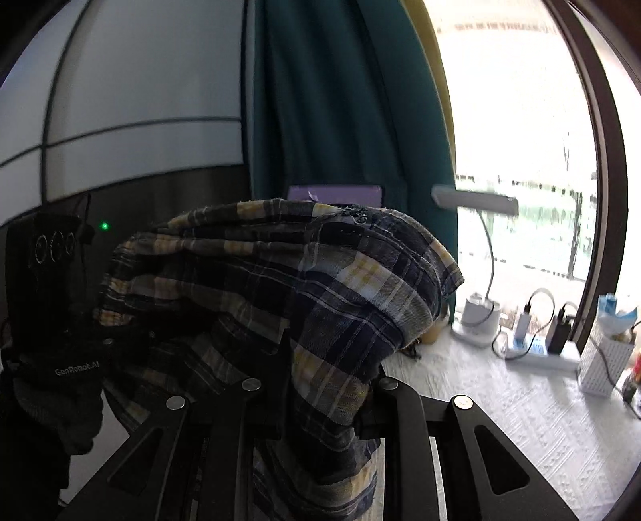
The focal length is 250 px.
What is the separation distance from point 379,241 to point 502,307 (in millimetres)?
493

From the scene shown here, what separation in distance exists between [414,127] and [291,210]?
38.5 centimetres

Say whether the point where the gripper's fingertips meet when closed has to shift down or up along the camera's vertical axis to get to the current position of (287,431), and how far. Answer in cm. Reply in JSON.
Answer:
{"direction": "down", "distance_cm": 2.4}

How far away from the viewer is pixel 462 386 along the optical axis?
321 mm

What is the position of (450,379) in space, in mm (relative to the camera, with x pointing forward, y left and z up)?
(343, -220, -171)

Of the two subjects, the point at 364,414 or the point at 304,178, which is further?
the point at 304,178

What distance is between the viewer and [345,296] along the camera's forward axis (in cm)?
8.7

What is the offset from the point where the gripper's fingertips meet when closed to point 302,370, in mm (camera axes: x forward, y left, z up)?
(-45, 6, 3)

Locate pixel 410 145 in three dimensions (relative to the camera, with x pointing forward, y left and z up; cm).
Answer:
(39.2, -17.4, 24.4)

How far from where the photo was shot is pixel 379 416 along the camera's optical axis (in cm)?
7.0

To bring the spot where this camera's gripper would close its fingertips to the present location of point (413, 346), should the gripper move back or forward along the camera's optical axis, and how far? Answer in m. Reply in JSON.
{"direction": "forward", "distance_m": 0.296}

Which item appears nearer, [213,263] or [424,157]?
[213,263]

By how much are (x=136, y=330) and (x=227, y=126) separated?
1.960 ft

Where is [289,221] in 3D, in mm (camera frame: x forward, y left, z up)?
(126, 14, 28)

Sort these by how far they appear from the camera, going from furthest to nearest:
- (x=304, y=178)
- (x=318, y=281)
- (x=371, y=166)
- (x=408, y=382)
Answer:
1. (x=304, y=178)
2. (x=371, y=166)
3. (x=408, y=382)
4. (x=318, y=281)

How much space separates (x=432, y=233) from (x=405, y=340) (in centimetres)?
41.9

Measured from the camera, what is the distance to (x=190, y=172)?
500mm

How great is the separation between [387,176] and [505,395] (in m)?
0.482

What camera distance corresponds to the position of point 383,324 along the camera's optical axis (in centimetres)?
8.0

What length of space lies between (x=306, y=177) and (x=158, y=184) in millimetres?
400

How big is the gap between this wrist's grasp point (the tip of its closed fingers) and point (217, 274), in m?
0.071

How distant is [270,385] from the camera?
8.3cm

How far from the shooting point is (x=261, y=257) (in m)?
0.129

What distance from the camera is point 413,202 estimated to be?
0.456 m

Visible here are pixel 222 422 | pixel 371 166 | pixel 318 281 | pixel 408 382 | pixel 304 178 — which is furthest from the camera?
pixel 304 178

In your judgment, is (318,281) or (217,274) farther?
(217,274)

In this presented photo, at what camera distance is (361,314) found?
81 millimetres
